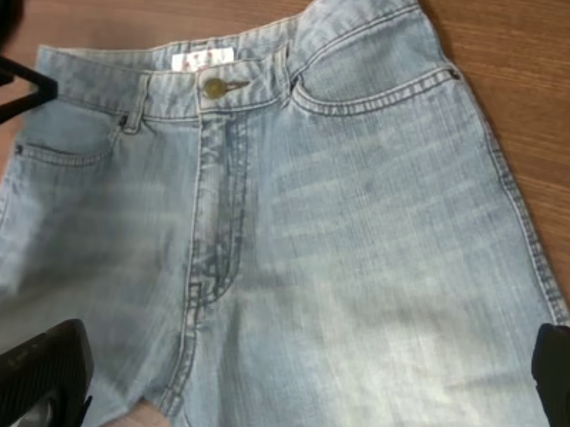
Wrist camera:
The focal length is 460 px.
Lateral offset, tool tip to the waistband located at (116, 80) (millimetres)?
179 to the left
How far do I shift left or right to line up with the denim located at (274, 232) (millimetres)?
35 to the left
Still short of the denim located at (274, 232) after the jaws advance 330 mm straight ahead? True or false?
False.
Camera-to-waistband located at (116, 80) range (millimetres)? Digits only.
396
